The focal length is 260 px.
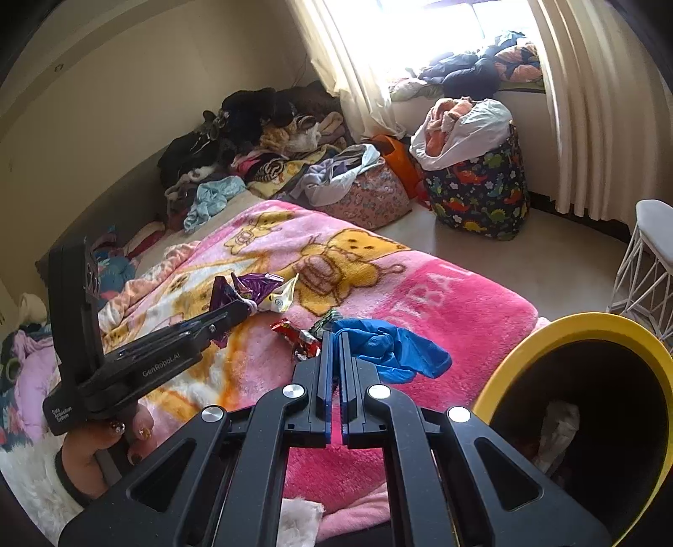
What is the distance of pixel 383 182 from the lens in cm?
136.7

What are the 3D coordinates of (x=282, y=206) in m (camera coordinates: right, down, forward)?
(-0.172, -0.226, 0.808)

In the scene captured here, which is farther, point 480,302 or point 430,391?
point 480,302

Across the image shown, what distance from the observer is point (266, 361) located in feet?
1.02

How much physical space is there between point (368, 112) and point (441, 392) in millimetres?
1684

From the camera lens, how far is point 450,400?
20.2 centimetres

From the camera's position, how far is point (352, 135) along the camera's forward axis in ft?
5.38

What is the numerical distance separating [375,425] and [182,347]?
0.383ft

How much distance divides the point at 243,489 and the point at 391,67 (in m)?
2.12

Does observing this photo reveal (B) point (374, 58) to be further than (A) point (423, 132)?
Yes

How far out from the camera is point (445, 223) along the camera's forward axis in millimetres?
1206

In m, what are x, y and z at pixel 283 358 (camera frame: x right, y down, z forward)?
(-0.064, 0.103, 0.307)

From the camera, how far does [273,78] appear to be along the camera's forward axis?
1.93 m

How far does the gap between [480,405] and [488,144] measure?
96.8 cm

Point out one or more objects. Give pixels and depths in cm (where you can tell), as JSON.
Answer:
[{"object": "red wrapper", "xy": [294, 334], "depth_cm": 30.9}, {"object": "blue glove", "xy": [395, 349], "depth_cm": 14.3}, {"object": "dark green wrapper", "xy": [324, 319], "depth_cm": 31.1}, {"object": "yellow-rimmed bin", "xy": [559, 332]}]

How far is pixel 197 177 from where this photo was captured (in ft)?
4.69

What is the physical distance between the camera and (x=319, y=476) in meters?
0.18

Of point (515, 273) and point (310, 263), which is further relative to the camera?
point (515, 273)
